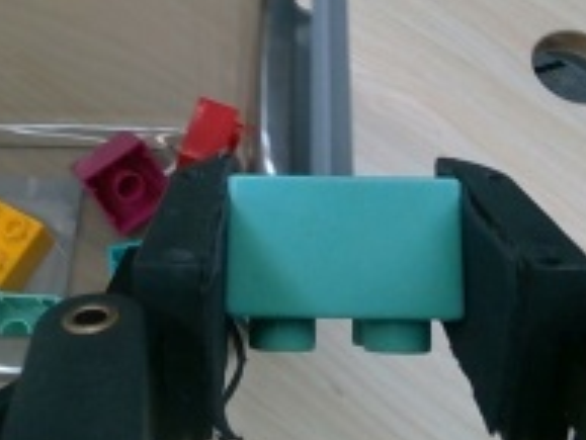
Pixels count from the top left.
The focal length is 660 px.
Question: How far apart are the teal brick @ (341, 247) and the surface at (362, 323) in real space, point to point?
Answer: 1.1 cm

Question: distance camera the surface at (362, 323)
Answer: 9.1 cm

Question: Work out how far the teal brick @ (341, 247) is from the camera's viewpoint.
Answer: 8.8 cm

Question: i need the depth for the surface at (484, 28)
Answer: 36.5 cm

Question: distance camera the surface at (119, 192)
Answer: 29.2 cm

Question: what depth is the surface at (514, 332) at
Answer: 7.5 cm

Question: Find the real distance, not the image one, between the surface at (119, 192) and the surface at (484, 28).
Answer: 22.0 cm

